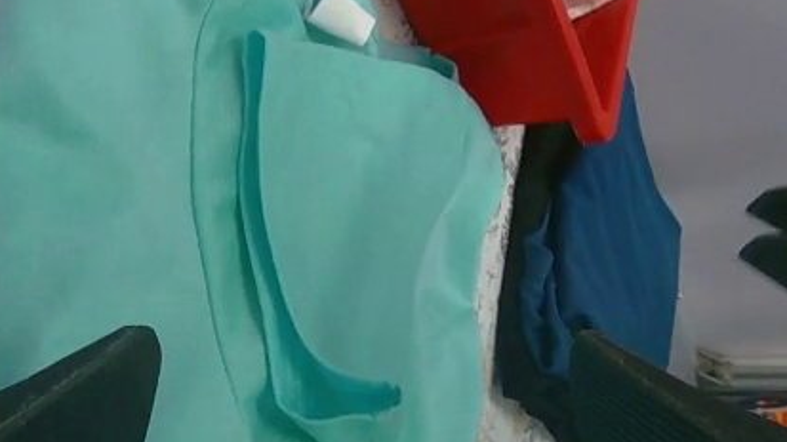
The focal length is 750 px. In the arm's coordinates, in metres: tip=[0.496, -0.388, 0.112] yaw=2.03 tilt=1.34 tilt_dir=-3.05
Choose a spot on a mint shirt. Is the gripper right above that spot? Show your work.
Mint shirt: at (246, 185)
Where the gripper would land: (83, 364)
Offset right in the picture ≈ 0.048 m
Offset up in the picture ≈ 0.062 m
Picture right, in the arm's axes = (cos(yaw), sin(yaw)) = (cos(2.03), sin(2.03)) = (-0.443, 0.896)
Picture up, in the arm's axes = (-sin(yaw), cos(yaw)) = (-0.896, -0.443)
Move = offset right × picture right + offset up × picture up = 0.048 × (-0.443, 0.896) + 0.062 × (-0.896, -0.443) = (-0.077, 0.016) m
Goal = tip + move = (0.496, -0.388) + (-0.077, 0.016) = (0.419, -0.372) m
Distance to move = √((-0.077)² + 0.016²) = 0.079 m
Lined up (within 0.02 m)? 0.079 ≥ 0.02, so no
